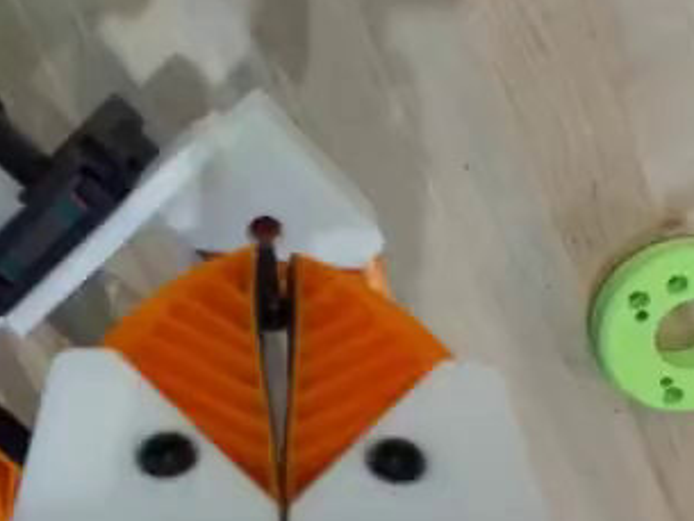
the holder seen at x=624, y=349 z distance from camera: 0.423 meters
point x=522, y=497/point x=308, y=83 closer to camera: Point x=522, y=497
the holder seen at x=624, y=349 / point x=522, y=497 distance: 0.308 meters
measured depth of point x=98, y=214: 0.201 meters
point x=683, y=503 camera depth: 0.484 meters
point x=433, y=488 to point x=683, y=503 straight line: 0.400 meters
